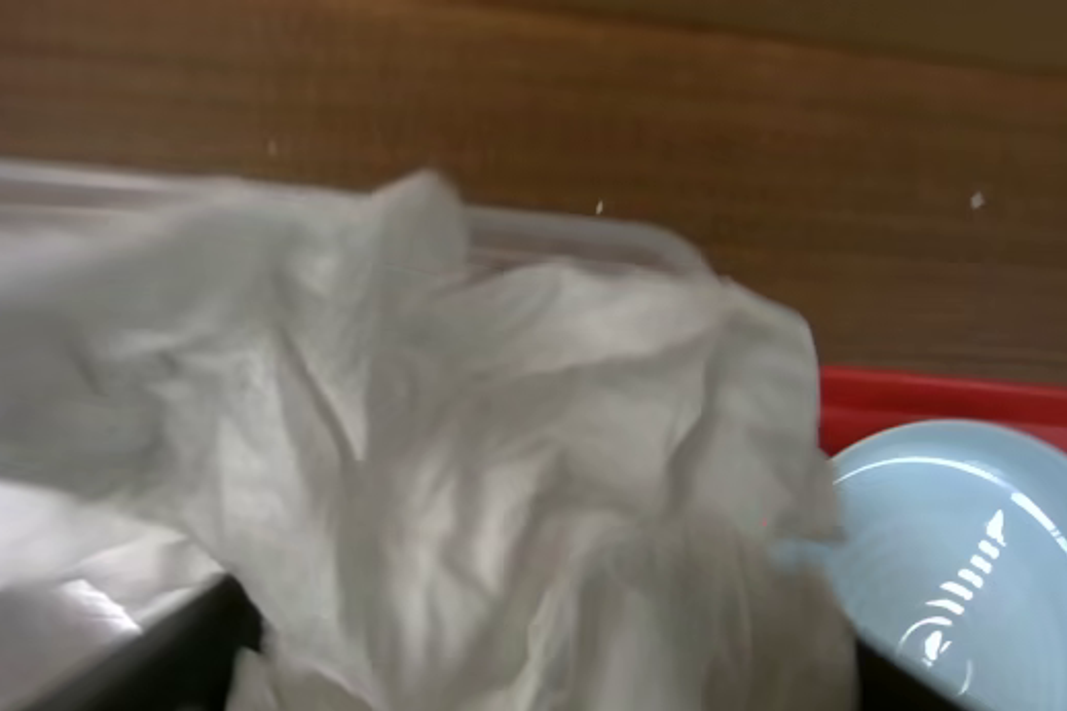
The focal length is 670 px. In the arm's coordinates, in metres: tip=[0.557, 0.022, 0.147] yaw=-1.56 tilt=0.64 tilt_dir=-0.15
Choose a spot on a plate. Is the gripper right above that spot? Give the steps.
Plate: pixel (994, 566)
Where the gripper would land: (451, 536)
Error right in the image ~ 0.220 m
Error up in the image ~ -0.012 m
Image right, in the arm's axes = (cos(yaw), sin(yaw)) = (cos(-1.56), sin(-1.56)) = (0.011, -1.000)
Image up, in the arm's axes = (-sin(yaw), cos(yaw)) = (1.000, 0.011)
Move = error right * image right + error up * image up = 0.220 * (0.011, -1.000) + (-0.012) * (1.000, 0.011) = (-0.010, -0.220) m
New position = tip + move = (0.557, 0.022) + (-0.010, -0.220) = (0.547, -0.198) m
Length of the move = sqrt((-0.010)**2 + (-0.220)**2) = 0.220 m
Lined up (within 0.02 m)? 0.220 >= 0.02, so no
